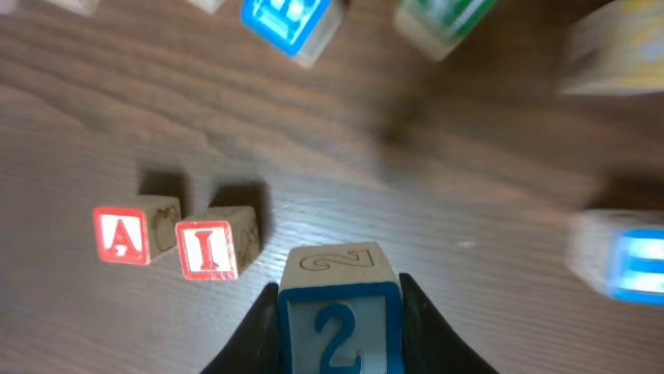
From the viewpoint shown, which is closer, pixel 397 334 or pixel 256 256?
pixel 397 334

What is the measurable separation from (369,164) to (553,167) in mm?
86

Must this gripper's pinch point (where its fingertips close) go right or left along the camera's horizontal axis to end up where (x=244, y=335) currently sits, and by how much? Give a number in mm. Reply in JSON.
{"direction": "left", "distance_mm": 16}

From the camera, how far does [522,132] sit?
0.512 feet

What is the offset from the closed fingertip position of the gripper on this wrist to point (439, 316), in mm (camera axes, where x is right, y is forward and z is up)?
(23, -25, 8)

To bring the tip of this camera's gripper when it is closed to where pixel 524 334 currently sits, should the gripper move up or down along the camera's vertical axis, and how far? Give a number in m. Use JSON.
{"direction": "down", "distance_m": 0.042}

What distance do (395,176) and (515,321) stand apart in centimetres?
9.8

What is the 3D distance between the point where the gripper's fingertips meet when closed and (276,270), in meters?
0.10

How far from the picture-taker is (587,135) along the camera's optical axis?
151 millimetres

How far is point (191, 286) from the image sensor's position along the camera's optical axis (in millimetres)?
204

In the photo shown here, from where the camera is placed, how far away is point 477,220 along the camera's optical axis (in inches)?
6.57

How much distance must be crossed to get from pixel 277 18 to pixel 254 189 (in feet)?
0.29

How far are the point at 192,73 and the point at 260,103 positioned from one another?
0.04 m

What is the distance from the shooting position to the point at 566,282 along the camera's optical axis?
0.16 metres

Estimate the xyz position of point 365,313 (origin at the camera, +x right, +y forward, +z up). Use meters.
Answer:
(0.009, 0.080, -0.030)

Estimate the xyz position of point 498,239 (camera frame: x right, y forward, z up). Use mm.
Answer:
(85, 167, -27)

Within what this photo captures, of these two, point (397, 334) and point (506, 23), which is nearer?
point (397, 334)

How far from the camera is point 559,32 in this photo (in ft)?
0.48

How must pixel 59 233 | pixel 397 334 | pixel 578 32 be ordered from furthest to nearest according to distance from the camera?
pixel 59 233
pixel 578 32
pixel 397 334

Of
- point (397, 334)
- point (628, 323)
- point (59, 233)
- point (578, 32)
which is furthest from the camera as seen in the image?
point (59, 233)

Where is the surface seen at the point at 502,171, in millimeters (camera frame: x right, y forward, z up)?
(83, 161, 6)

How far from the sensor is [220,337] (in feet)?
0.68

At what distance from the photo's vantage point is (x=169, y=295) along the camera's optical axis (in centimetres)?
20.8

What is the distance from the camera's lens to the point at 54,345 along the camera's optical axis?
23.4cm

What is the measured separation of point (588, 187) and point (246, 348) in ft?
0.55

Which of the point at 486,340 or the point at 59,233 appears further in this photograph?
the point at 59,233

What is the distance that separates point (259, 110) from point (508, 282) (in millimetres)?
155
